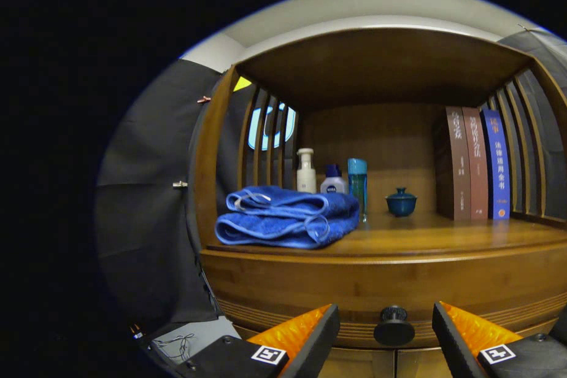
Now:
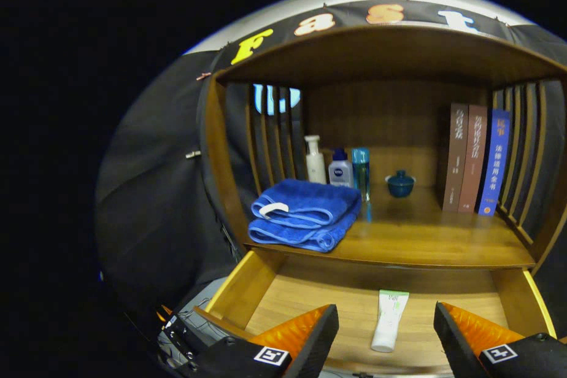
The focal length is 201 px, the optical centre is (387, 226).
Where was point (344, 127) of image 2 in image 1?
[339, 151]
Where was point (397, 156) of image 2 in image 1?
[395, 179]
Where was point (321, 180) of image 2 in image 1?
[311, 191]
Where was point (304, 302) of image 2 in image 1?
hidden
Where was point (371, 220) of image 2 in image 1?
[372, 230]
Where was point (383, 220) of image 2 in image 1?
[388, 229]
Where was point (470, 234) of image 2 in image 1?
[498, 230]
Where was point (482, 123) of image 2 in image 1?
[477, 122]
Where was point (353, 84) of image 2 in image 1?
[348, 109]
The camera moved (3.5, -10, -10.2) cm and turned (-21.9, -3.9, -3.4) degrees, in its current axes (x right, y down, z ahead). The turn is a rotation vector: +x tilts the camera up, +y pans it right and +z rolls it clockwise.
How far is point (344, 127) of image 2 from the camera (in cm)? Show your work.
In image 1: (339, 151)
Lens distortion: too large to triangulate
Depth by eye ≈ 48.5 cm
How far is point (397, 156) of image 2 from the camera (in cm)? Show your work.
In image 1: (395, 179)
Lens distortion: too large to triangulate
Depth by eye ≈ 52.2 cm
